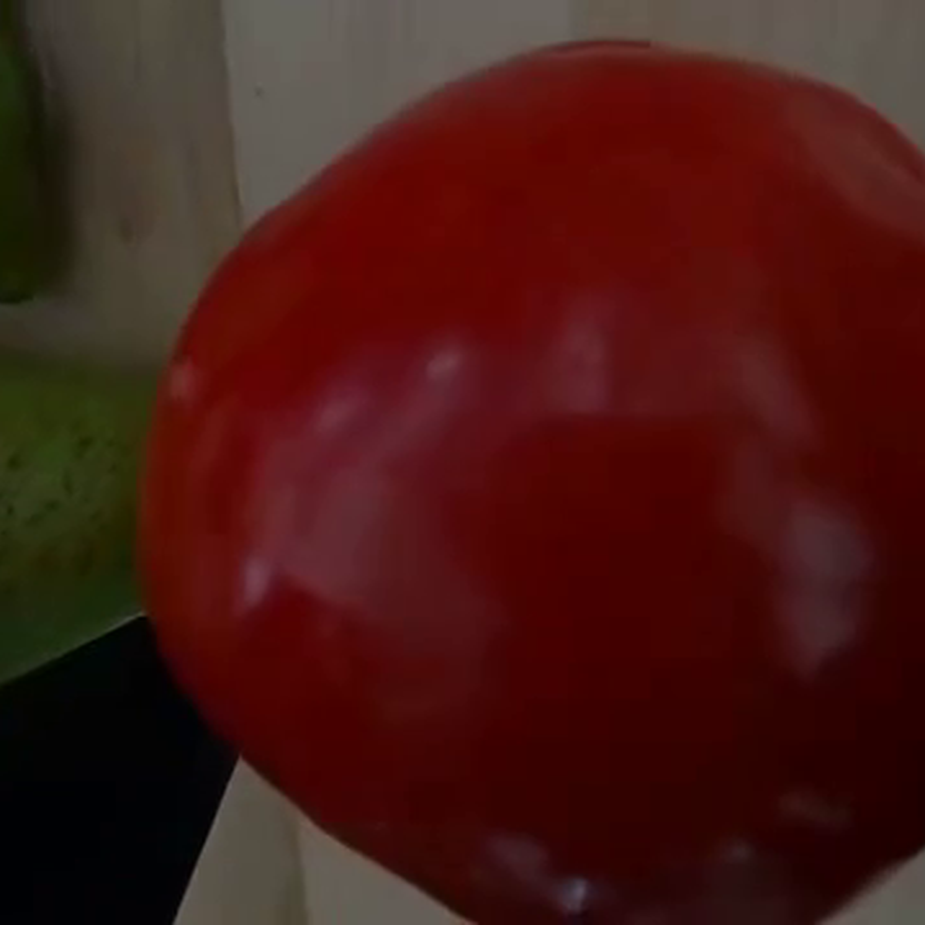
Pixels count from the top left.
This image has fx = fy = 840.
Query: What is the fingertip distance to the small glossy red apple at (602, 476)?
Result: approx 0.05 m
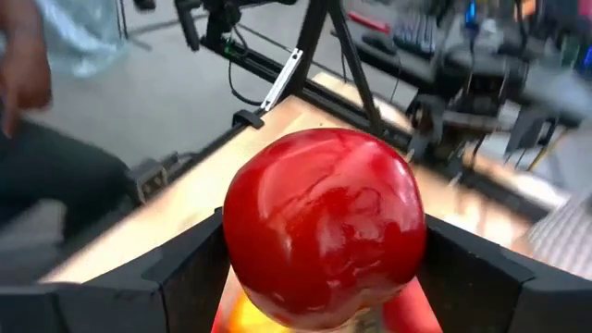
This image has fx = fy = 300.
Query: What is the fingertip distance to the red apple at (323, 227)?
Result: approx 0.04 m
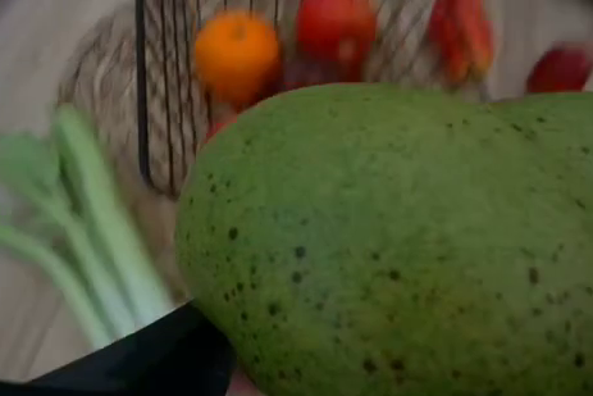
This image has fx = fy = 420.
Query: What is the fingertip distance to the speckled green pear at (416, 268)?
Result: approx 0.05 m
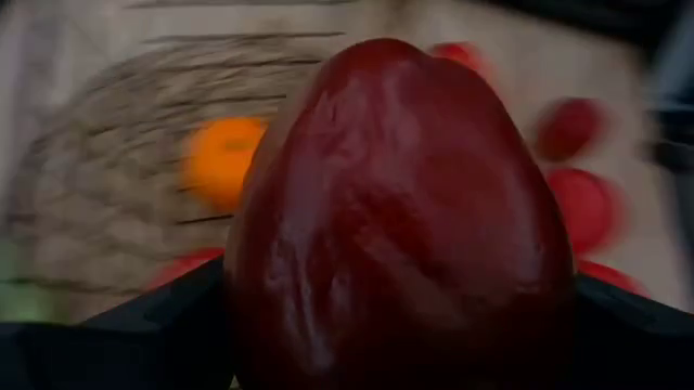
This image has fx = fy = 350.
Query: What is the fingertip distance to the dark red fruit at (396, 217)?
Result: approx 0.05 m
